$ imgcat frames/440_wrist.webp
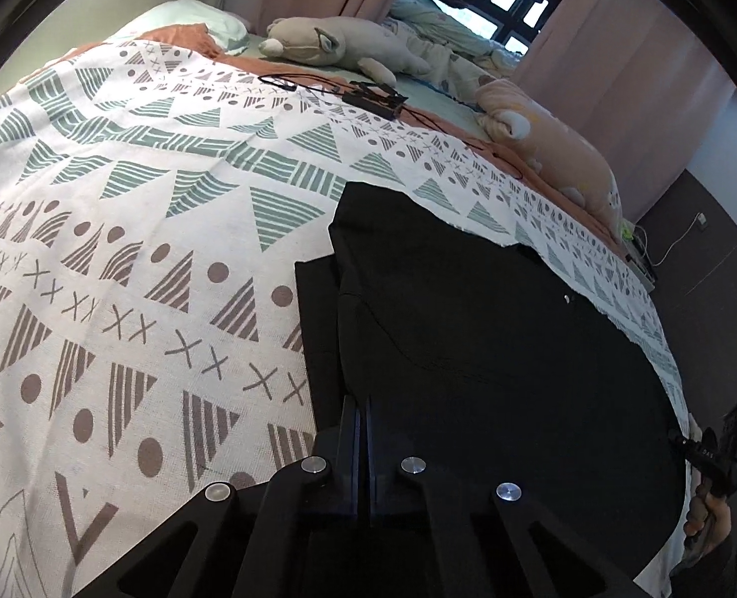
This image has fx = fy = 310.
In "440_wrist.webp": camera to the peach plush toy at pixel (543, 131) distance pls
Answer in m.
Approximately 0.703 meters
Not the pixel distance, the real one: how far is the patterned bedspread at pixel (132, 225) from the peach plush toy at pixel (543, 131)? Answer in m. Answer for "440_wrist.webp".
Approximately 0.970 meters
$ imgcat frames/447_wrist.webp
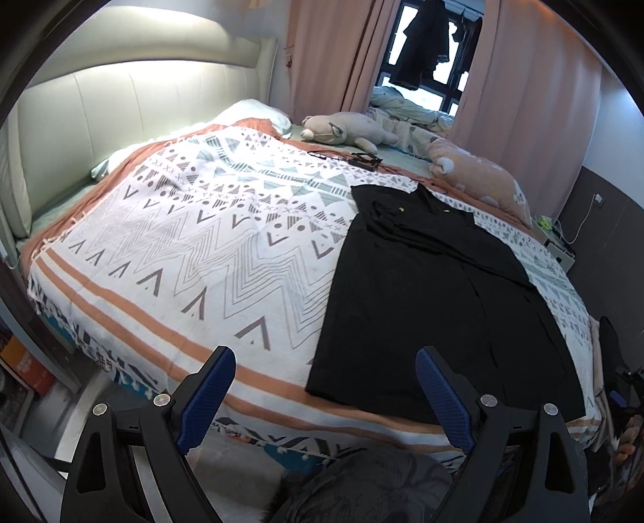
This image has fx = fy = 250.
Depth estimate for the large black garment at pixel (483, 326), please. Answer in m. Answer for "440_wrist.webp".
Approximately 0.229 meters
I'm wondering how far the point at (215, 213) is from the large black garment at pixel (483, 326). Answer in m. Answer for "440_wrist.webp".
Approximately 0.225 meters
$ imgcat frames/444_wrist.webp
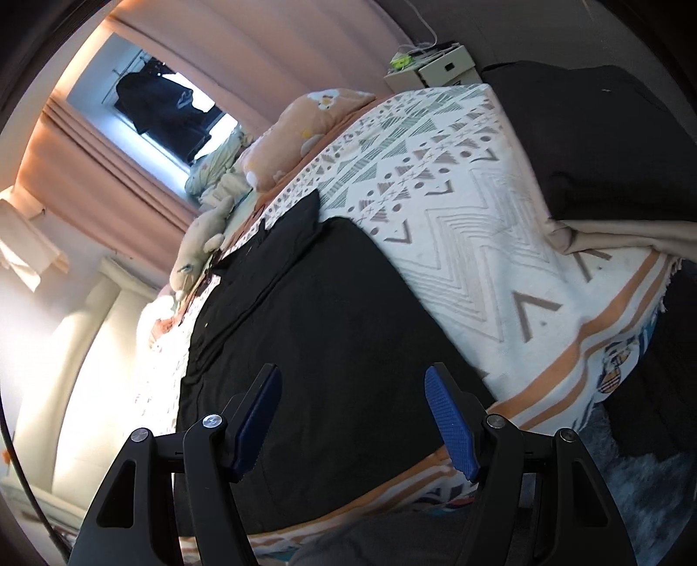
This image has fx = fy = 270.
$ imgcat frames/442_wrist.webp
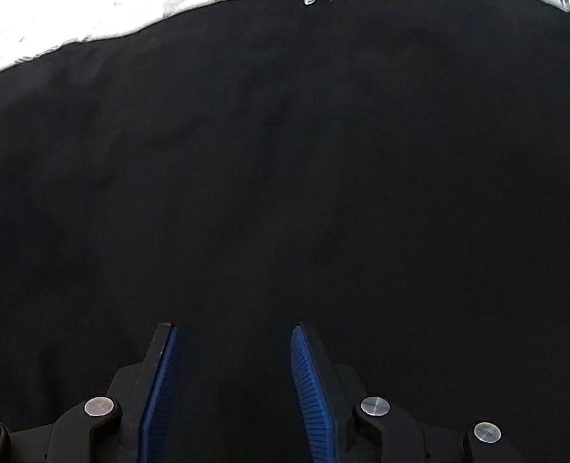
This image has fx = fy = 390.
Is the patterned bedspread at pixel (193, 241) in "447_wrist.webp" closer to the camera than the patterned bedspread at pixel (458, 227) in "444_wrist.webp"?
No
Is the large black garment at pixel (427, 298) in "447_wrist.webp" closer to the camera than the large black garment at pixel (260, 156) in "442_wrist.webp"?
No
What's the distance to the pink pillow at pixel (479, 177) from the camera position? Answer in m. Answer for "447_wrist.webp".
Approximately 0.983 meters
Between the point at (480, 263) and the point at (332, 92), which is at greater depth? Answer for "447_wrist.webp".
The point at (332, 92)
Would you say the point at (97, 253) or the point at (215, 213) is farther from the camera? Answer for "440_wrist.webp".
The point at (215, 213)
